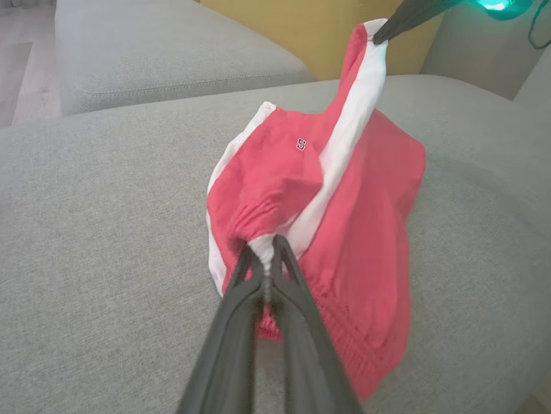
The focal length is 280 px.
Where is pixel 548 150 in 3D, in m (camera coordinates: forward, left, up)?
(0.414, -0.406, 0.084)

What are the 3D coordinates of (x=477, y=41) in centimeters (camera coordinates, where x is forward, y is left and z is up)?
(66.3, -48.6, 39.9)

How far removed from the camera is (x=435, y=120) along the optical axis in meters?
0.427

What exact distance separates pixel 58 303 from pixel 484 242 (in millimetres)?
348

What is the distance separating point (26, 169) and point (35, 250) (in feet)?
0.363

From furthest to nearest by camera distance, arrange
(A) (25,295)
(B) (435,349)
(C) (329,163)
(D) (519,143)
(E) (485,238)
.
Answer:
(D) (519,143) → (E) (485,238) → (B) (435,349) → (A) (25,295) → (C) (329,163)

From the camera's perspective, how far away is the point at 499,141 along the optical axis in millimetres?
410

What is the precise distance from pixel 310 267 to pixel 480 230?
0.801 feet

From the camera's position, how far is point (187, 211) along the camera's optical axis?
0.233 meters

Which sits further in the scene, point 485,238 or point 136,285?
point 485,238

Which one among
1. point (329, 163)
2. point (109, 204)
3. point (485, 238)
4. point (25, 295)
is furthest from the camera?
point (485, 238)

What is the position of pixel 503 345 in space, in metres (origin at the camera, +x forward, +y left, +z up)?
(0.216, -0.173, -0.105)

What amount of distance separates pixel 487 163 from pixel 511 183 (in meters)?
0.038

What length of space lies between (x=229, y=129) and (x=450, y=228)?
0.255 m

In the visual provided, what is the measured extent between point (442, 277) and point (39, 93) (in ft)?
5.137

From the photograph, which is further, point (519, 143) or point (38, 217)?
point (519, 143)

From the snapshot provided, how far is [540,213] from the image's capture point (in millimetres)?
310

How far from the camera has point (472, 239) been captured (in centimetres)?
26.6

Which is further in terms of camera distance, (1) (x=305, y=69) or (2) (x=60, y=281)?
(1) (x=305, y=69)

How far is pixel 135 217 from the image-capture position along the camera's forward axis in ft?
0.730

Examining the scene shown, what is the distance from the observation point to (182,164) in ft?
0.905

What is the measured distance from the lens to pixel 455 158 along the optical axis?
352 millimetres

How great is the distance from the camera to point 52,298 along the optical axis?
17.2 cm
